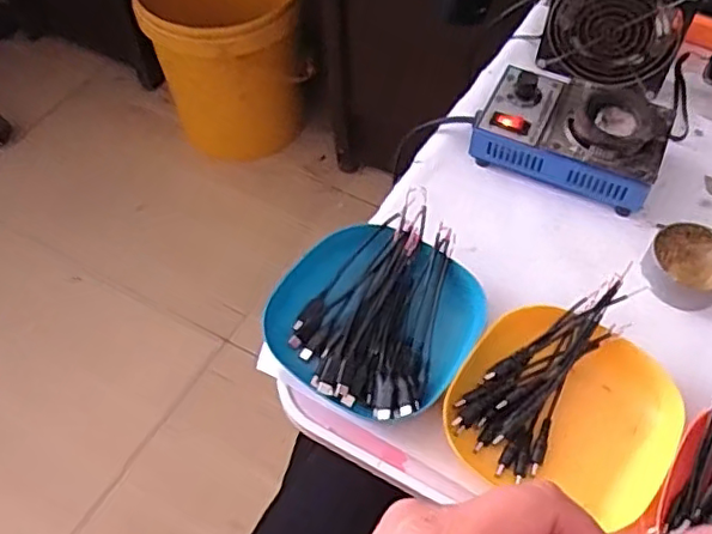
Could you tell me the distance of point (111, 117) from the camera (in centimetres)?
135.3

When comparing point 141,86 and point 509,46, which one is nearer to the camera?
point 509,46

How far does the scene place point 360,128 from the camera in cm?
116.0

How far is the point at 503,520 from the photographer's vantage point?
217mm

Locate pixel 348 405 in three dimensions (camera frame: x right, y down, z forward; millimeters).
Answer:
(-5, 93, 469)

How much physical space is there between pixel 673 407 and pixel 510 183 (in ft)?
0.76

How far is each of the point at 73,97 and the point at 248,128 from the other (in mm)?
380

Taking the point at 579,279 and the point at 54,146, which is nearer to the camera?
the point at 579,279

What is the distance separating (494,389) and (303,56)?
89.3 centimetres

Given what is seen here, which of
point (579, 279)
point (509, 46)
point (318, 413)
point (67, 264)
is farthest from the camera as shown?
point (67, 264)

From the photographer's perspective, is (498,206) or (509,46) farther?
(509,46)

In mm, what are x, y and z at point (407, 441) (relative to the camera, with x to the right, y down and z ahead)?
(34, 115, 458)

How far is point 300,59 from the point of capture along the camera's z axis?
121.9 centimetres

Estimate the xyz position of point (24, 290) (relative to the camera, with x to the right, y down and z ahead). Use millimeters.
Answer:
(-566, 40, 1227)

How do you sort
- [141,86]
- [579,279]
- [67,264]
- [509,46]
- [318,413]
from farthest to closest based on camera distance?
1. [141,86]
2. [67,264]
3. [509,46]
4. [579,279]
5. [318,413]

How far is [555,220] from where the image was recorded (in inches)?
22.51

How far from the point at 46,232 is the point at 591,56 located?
99.2 centimetres

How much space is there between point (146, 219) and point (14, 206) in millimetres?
246

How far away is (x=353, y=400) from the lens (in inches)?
18.48

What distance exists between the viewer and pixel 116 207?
1.24 m

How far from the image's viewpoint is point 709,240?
53.2 centimetres

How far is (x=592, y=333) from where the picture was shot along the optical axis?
471 millimetres

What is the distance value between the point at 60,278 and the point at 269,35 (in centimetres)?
54.3
